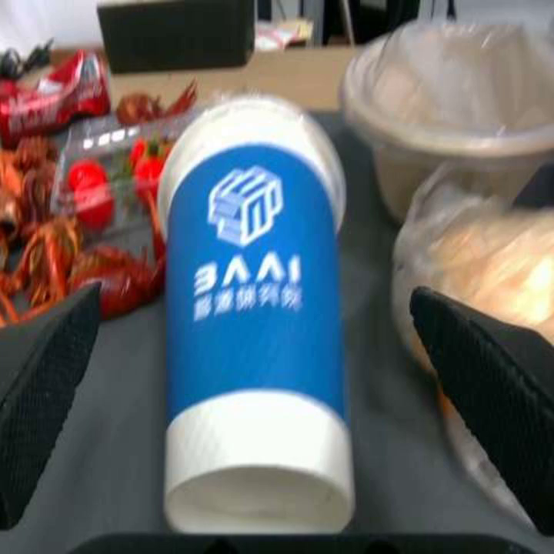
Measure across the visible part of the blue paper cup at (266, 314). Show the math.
Real size ≈ 6.0 cm
Edges: (167, 316), (338, 313)
Size in the image = sqrt((338 - 167)^2 + (316 - 313)^2) = 171 px
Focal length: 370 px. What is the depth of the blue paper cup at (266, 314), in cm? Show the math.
Distance from the camera = focal length * real size / size in the image = 370 * 6.0 / 171 = 13.0 cm
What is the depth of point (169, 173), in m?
0.173
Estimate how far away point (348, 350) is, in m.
0.186
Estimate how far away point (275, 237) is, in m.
0.128
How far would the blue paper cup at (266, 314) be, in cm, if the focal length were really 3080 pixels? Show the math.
Distance from the camera = focal length * real size / size in the image = 3080 * 6.0 / 171 = 108.1 cm
